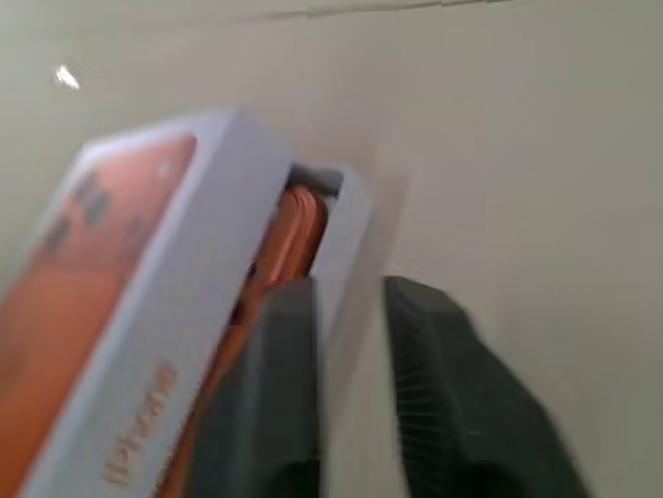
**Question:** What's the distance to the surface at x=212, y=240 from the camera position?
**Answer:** 15 cm

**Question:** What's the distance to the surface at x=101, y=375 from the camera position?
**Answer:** 13 cm

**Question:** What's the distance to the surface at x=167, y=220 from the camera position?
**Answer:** 15 cm

